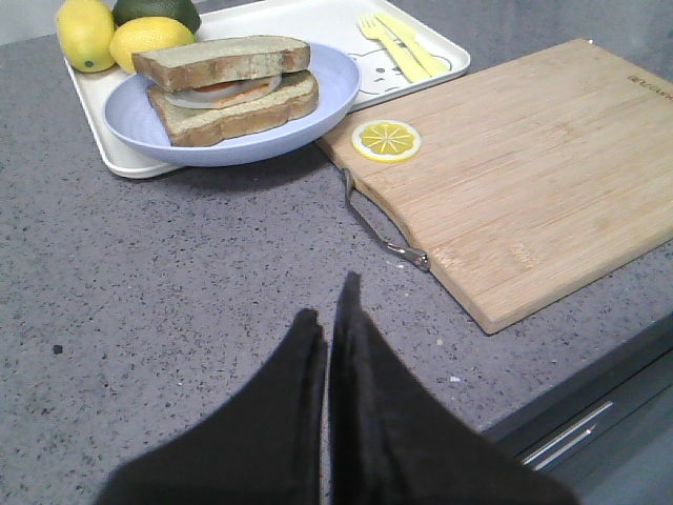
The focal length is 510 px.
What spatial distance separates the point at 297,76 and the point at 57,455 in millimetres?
345

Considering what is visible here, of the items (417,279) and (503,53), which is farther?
(503,53)

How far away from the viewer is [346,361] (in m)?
0.102

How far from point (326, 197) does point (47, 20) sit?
461 mm

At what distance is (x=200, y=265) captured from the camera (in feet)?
1.195

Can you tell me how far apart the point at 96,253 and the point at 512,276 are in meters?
0.290

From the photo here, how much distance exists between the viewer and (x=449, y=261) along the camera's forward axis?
0.339 meters

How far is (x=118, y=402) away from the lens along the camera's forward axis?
29.4 centimetres

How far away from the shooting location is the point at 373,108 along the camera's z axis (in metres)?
0.472

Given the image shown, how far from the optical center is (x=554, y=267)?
0.337 metres

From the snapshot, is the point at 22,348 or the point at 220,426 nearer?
the point at 220,426

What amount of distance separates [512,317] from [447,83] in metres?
0.269

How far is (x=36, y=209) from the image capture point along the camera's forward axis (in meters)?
0.407

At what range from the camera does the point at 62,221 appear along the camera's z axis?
39.8cm

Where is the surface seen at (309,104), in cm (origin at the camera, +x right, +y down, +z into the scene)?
(-2.4, -10.8, 44.7)

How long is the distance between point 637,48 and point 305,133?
0.429 metres

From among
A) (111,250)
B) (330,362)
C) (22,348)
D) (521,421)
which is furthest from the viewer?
(111,250)

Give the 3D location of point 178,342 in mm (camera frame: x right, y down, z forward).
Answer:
(-99, 70, 321)

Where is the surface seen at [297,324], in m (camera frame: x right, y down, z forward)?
(-0.009, 0.021, 0.114)

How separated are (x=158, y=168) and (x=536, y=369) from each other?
31.5 centimetres

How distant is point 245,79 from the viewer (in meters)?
0.419

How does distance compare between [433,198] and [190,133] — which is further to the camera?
[190,133]

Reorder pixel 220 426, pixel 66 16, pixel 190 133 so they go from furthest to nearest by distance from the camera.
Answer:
pixel 66 16 → pixel 190 133 → pixel 220 426
